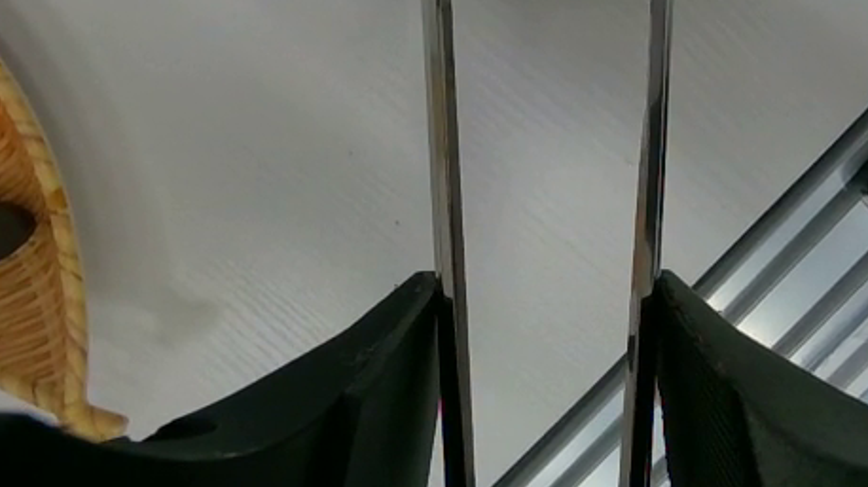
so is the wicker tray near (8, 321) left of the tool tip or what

yes

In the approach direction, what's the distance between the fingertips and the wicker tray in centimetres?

Around 5.9 centimeters to go.

